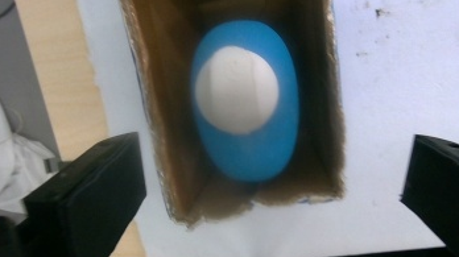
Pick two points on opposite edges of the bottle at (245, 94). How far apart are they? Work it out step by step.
Actual size ~ 8.2 cm
Opposite edges: (245, 20), (245, 181)
Size in the image = 181 - 20 = 161 px
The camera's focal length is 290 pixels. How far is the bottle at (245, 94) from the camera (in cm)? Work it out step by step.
Distance = focal length * actual size / size in the image = 290 * 8.2 / 161 = 14.8 cm
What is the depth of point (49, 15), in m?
0.33
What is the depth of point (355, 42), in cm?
28.3
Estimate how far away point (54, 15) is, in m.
0.32
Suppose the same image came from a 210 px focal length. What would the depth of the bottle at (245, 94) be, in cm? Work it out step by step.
Distance = focal length * actual size / size in the image = 210 * 8.2 / 161 = 10.7 cm
